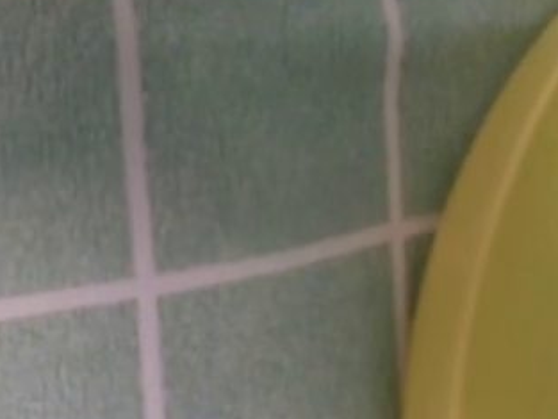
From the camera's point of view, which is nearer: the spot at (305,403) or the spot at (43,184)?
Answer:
spot at (43,184)
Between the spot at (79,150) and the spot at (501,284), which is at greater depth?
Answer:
spot at (501,284)
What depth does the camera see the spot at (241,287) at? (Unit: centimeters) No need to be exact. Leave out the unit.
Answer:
17
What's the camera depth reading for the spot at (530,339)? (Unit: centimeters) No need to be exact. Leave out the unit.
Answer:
19
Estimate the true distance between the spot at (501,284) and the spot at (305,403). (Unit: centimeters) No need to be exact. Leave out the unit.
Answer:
4
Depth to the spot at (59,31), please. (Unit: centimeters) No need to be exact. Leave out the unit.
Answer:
15
